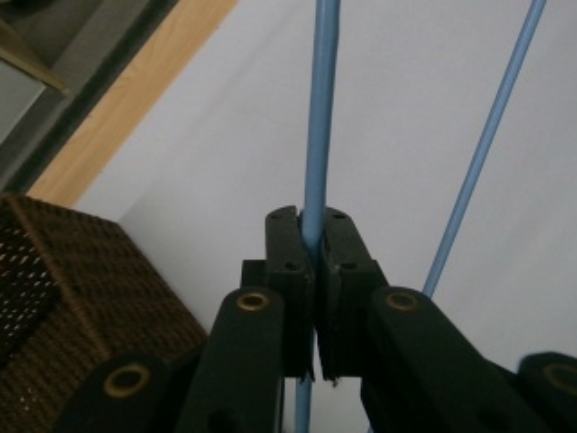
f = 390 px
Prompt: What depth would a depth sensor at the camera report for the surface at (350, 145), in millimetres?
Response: Roughly 329 millimetres from the viewpoint.

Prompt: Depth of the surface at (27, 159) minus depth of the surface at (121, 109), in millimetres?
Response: Depth difference is 827 millimetres.

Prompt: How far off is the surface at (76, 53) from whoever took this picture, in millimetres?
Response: Maybe 1323 millimetres.

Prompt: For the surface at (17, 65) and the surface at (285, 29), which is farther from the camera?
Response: The surface at (17, 65).

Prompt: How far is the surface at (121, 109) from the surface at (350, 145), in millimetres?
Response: Estimated: 281 millimetres.

